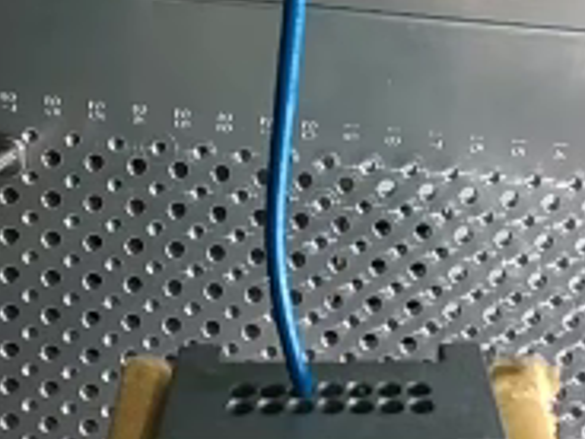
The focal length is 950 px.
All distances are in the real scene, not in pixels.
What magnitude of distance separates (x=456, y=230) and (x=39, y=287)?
0.207 m

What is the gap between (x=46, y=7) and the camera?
439 millimetres

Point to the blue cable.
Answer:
(287,163)

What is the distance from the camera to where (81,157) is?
0.457 meters

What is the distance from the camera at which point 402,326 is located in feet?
1.568

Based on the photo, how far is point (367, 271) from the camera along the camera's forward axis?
1.543 ft

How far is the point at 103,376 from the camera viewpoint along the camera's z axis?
1.606 ft

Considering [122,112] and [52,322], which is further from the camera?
[52,322]

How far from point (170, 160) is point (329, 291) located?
0.330 feet

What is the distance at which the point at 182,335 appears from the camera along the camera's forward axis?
48.1 cm

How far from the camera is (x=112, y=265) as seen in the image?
18.67 inches

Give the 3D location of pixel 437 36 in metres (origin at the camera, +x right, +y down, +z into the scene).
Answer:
(0.066, -0.083, 0.439)

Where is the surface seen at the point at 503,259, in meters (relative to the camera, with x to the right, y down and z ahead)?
(0.104, 0.020, 0.467)

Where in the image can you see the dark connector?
(329, 434)

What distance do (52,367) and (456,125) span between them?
0.234 meters

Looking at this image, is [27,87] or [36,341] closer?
[27,87]

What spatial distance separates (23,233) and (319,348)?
0.511ft

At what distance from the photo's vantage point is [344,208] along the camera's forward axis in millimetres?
462

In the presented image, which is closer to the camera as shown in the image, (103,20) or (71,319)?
(103,20)
